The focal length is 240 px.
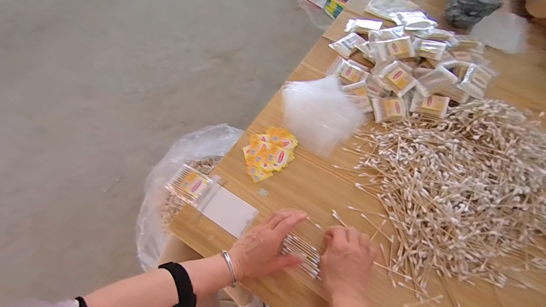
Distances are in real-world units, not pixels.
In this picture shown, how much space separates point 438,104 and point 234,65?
1000 mm

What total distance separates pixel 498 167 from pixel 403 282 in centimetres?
28.7

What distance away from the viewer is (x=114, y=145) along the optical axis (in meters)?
1.075

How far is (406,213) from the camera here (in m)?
0.451

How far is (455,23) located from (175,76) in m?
1.342

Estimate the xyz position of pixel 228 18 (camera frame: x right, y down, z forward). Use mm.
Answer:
(-275, -836, 1503)

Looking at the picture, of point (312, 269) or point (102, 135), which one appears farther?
point (102, 135)

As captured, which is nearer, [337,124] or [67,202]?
[337,124]

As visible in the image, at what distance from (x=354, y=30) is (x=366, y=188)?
449 millimetres

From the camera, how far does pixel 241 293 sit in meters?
0.681

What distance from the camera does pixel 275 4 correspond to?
61.19 inches

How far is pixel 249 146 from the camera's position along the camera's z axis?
521 mm

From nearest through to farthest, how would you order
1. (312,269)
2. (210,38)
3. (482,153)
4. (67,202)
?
1. (312,269)
2. (482,153)
3. (67,202)
4. (210,38)

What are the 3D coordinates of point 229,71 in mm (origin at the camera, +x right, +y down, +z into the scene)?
(-222, -423, 1251)

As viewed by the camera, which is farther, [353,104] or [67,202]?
[67,202]

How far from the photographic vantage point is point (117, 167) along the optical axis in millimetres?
1076

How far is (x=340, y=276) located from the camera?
35.8 cm

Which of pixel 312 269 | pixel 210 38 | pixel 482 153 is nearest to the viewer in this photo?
pixel 312 269

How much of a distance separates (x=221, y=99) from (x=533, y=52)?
1097 millimetres

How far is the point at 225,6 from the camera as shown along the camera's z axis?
148.4cm

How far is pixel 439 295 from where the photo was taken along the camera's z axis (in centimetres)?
39.9

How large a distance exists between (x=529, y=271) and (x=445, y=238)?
15.1 centimetres

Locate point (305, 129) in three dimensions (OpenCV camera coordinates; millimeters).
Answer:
(70, -53, 528)
